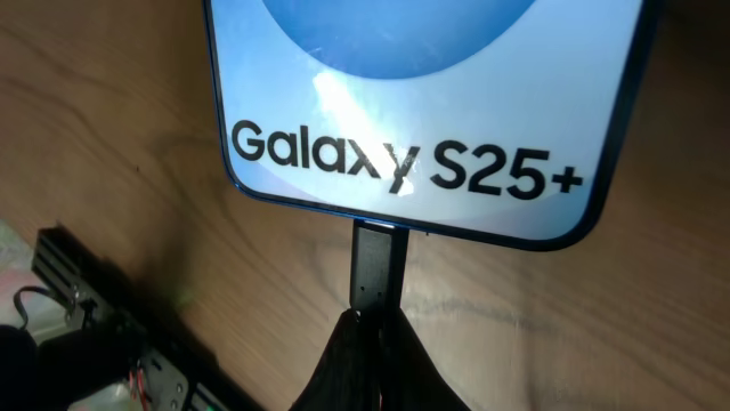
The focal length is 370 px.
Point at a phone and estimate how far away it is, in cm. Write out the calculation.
Position in the image: (424, 114)
Edge pixels: (219, 125), (626, 125)
Span in pixels = 626 - 219 = 407 px
True span ≈ 7.6 cm
Depth = focal length × true span / span in pixels = 370 × 7.6 / 407 = 6.9 cm
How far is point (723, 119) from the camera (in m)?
0.183
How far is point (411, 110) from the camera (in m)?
0.065
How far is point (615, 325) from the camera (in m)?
0.207
